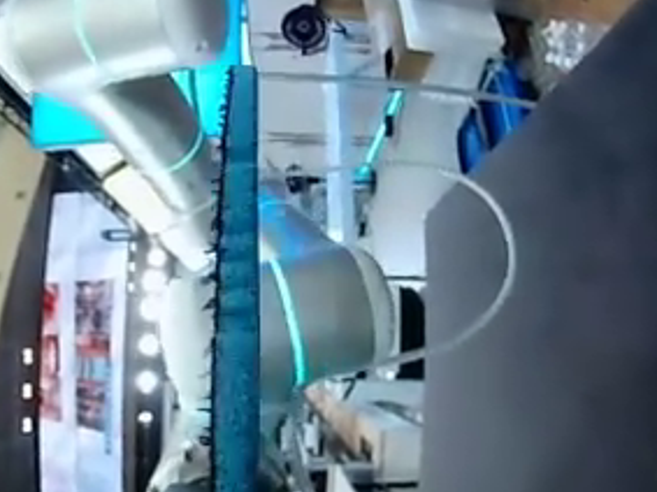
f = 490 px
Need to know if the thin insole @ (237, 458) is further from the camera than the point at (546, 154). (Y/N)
N
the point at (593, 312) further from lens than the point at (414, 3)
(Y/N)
N
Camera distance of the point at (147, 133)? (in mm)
approx. 440 mm
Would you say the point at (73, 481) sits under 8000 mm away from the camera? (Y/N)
Y
